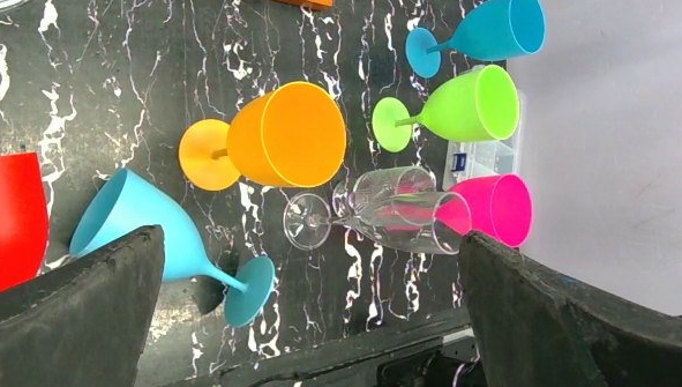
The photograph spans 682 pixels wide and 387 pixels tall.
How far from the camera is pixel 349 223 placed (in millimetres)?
612

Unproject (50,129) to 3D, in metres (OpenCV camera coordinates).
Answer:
(-0.254, -0.055, 0.421)

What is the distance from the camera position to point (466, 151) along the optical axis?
2.420 feet

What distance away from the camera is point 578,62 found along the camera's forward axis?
2.672 ft

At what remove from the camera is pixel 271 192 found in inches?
22.19

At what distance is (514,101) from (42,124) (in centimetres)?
49.3

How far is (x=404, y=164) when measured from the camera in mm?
706

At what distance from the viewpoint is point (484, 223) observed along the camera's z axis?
0.556 m

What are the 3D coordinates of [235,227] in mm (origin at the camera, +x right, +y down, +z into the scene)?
(-113, 36, 533)

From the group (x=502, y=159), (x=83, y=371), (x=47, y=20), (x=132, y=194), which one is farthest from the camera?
(x=502, y=159)

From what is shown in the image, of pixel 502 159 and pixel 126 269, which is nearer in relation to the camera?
pixel 126 269

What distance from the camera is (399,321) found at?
68.7 centimetres

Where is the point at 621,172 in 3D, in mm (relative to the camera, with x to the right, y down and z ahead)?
(424, -32, 772)

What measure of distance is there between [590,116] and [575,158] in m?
0.072

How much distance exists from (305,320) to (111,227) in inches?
10.99

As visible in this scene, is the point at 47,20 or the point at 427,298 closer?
the point at 47,20

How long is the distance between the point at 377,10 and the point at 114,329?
0.645m

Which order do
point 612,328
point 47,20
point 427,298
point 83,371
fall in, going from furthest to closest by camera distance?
point 427,298, point 47,20, point 83,371, point 612,328

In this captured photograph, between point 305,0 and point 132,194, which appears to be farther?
point 305,0

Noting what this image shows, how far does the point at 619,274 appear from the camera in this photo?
0.785m

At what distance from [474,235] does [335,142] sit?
11.27 inches

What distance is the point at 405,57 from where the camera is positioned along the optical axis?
714 millimetres

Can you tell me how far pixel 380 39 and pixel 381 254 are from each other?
0.958 feet
